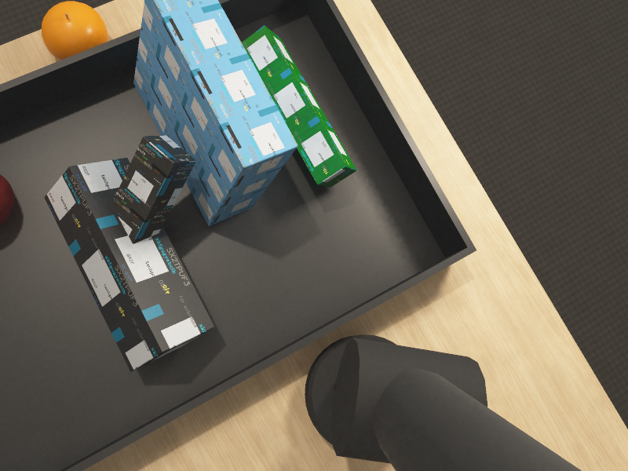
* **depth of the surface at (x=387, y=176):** 766 mm.
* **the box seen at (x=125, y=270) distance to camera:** 602 mm.
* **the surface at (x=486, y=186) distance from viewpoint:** 1697 mm.
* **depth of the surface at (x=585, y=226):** 1718 mm.
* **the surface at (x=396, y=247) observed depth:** 749 mm.
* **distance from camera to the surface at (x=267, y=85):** 701 mm.
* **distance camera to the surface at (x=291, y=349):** 635 mm.
